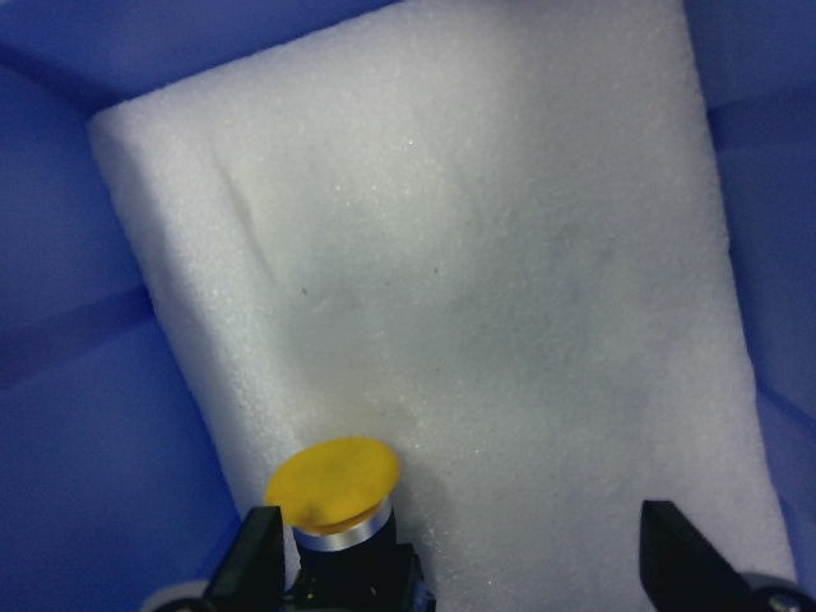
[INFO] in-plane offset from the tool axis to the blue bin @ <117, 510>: 3.5 in left and 0.2 in up
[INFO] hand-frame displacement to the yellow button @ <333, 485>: 1.4 in left, 0.2 in up and 0.3 in forward
